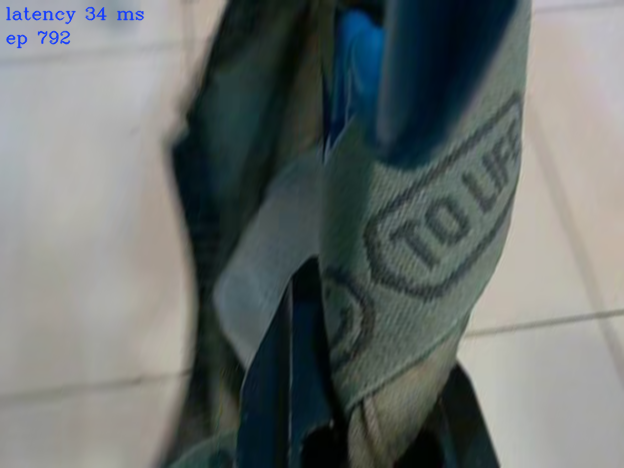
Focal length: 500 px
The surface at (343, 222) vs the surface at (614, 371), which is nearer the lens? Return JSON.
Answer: {"value": "surface at (343, 222)"}
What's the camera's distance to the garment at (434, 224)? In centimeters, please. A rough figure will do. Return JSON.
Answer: {"value_cm": 7}
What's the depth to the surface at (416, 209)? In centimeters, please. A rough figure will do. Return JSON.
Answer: {"value_cm": 7}
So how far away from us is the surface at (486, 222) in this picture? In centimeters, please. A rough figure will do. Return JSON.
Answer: {"value_cm": 7}
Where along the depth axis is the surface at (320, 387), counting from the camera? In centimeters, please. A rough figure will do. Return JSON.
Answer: {"value_cm": 7}
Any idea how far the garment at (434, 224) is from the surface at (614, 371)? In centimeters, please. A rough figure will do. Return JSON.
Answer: {"value_cm": 81}
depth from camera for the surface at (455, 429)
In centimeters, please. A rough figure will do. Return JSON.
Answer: {"value_cm": 7}
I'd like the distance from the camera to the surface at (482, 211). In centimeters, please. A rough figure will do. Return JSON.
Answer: {"value_cm": 7}
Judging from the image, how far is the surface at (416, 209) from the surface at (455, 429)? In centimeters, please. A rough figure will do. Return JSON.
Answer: {"value_cm": 3}
